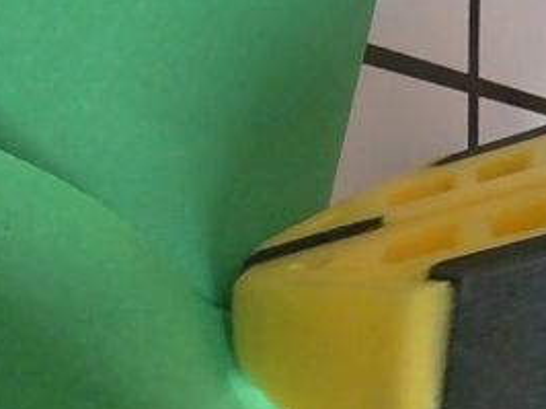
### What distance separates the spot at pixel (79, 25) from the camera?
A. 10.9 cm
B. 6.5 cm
A

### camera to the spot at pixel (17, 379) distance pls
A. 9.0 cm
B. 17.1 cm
A

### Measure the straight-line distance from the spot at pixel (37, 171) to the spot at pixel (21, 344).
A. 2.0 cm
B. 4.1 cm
A

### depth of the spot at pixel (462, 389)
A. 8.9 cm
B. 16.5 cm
A

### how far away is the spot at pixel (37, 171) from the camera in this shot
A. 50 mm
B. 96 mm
B

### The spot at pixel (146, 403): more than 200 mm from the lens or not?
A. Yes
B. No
B

